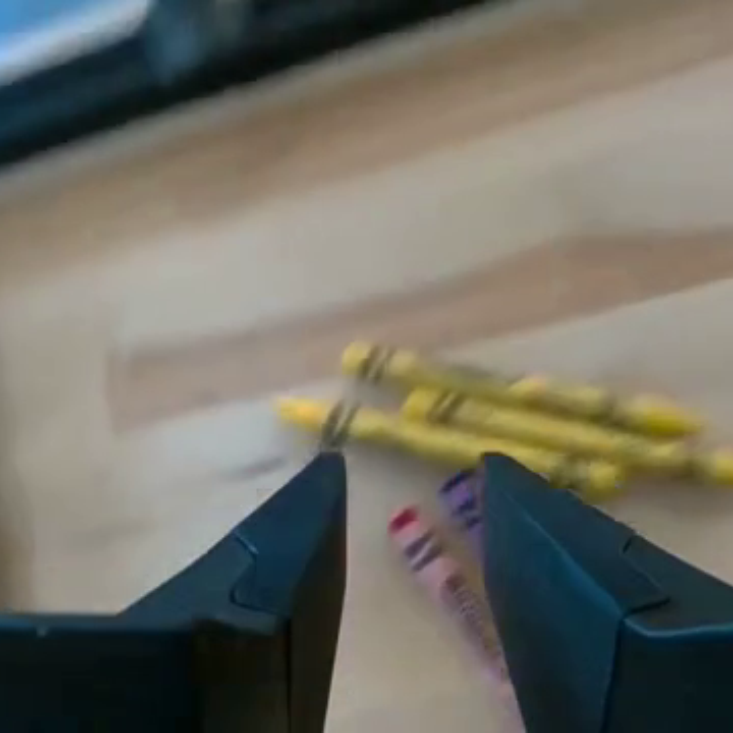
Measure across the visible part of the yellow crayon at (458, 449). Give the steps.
Real size ~ 9.1 cm
Edges: (280, 411), (617, 483)
Size in the image = sqrt((617 - 280)**2 + (483 - 411)**2) = 345 px
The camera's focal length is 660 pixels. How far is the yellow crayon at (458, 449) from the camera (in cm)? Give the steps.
Distance from the camera = focal length * real size / size in the image = 660 * 9.1 / 345 = 17.4 cm
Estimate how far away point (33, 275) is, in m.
0.211
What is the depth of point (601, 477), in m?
0.166
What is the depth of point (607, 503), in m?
0.170
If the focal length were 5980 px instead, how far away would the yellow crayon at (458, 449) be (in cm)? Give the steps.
Distance from the camera = focal length * real size / size in the image = 5980 * 9.1 / 345 = 157.7 cm
